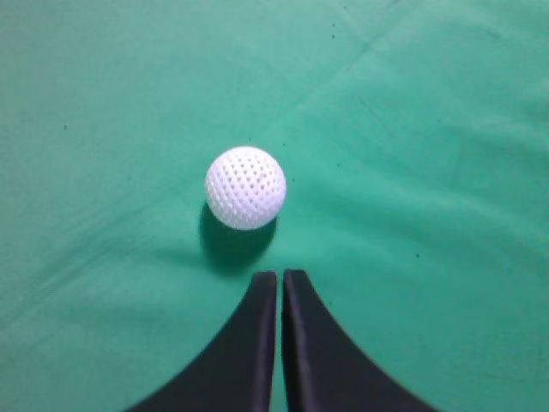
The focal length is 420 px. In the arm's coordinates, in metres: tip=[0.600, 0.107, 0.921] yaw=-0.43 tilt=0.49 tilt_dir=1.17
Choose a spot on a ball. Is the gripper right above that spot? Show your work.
Ball: at (244, 178)
Going straight down, the gripper lands at: (281, 275)
Offset right in the image ≈ -0.017 m
Offset up in the image ≈ 0.046 m
Image right, in the arm's axes = (cos(yaw), sin(yaw)) = (cos(-0.43), sin(-0.43)) = (0.909, -0.417)
Image up, in the arm's axes = (-sin(yaw), cos(yaw)) = (0.417, 0.909)
Move = offset right · image right + offset up · image up = -0.017 · (0.909, -0.417) + 0.046 · (0.417, 0.909) = (0.004, 0.049) m
Target = tip + move = (0.600, 0.107) + (0.004, 0.049) = (0.604, 0.156) m
Length of the move = √(0.004² + 0.049²) = 0.049 m
Lined up (within 0.02 m)? 0.049 ≥ 0.02, so no
